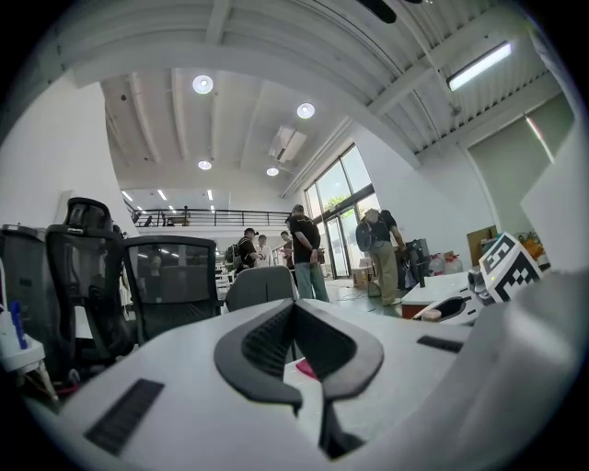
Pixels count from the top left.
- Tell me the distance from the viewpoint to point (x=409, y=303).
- The camera is 2 ft from point (x=409, y=303).
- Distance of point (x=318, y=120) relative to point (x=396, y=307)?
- They're about 18 ft apart.
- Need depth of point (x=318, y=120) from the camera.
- The depth is 13 ft.
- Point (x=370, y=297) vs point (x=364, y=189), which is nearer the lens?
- It's point (x=370, y=297).
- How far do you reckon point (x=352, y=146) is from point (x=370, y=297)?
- Best guess: 16 ft.
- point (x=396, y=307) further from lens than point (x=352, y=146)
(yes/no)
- No
